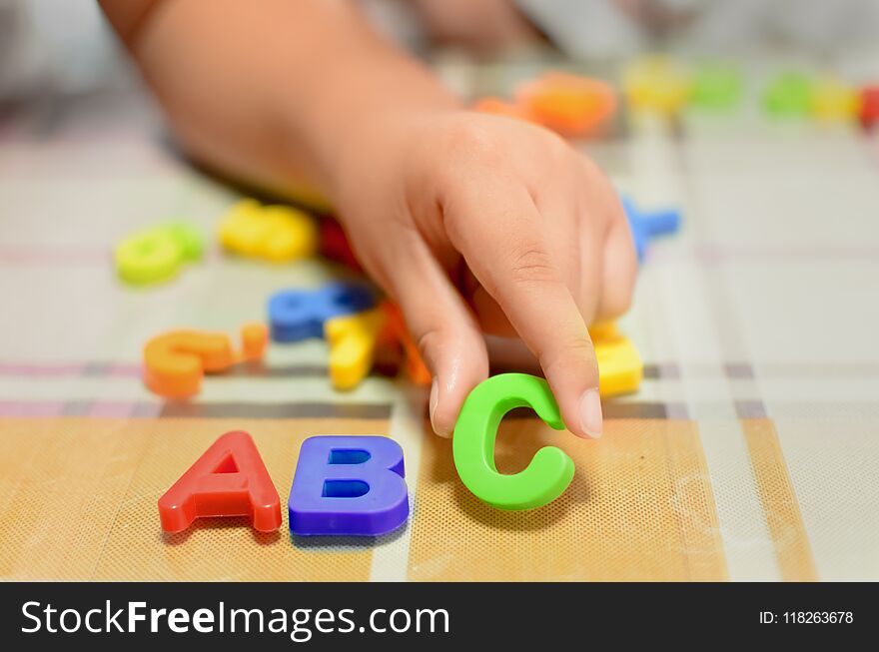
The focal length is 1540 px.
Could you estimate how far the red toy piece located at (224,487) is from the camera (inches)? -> About 15.5 in.
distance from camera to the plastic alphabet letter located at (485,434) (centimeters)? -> About 39.8 cm.
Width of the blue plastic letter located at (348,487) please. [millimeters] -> About 29 mm.
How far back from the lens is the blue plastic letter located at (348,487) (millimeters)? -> About 400 mm.
